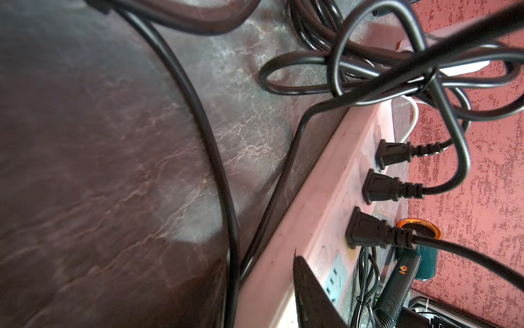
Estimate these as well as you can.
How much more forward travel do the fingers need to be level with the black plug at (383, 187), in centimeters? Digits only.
6

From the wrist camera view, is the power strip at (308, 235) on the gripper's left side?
Nope.

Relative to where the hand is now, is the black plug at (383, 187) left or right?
right

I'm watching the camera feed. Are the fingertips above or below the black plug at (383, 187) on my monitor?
Below.

